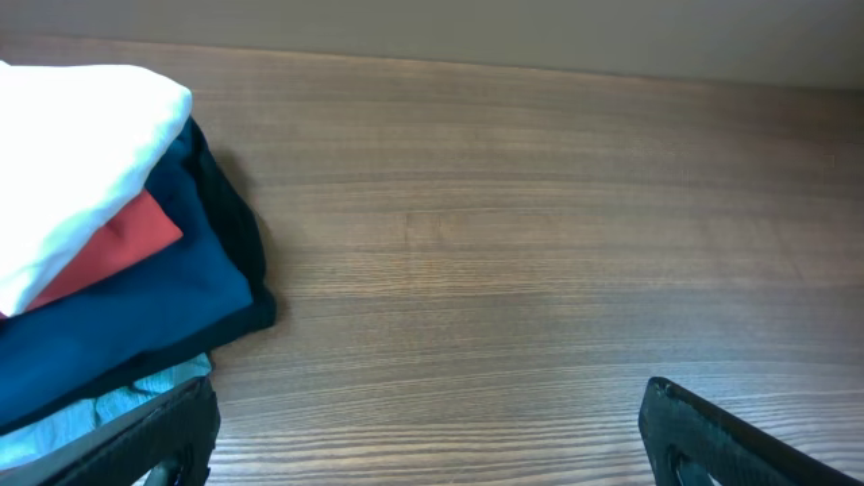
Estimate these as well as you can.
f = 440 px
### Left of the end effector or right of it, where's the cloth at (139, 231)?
Left

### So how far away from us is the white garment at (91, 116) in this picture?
Approximately 10.6in

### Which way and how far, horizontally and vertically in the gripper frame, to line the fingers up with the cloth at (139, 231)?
7.3in to the left; 1.7in down

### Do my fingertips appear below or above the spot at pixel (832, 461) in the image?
Above

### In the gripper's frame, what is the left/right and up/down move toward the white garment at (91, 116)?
8.3in to the left; 1.0in up

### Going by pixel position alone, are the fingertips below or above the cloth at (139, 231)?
Below

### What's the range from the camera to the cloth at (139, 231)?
Approximately 10.9in

